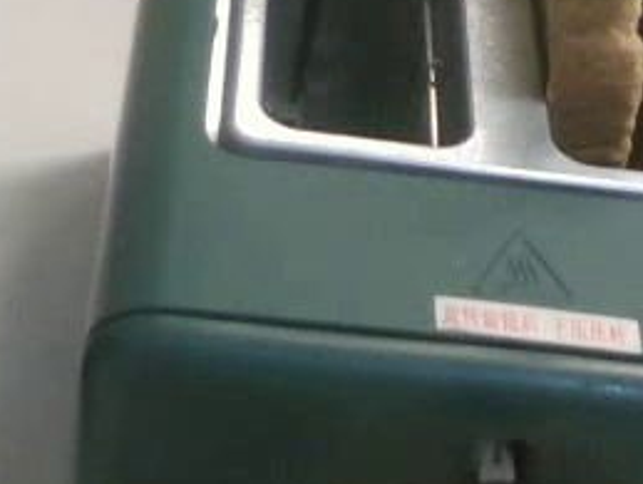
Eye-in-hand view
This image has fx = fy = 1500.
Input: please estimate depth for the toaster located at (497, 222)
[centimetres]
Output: 23.6 centimetres.
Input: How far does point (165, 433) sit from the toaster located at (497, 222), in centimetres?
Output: 6.2 centimetres.
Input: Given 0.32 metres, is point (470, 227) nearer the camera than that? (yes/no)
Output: Yes.
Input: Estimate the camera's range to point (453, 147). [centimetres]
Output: 24.8 centimetres.
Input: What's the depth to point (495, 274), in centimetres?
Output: 22.8 centimetres.
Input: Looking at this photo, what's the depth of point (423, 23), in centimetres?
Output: 30.6 centimetres.
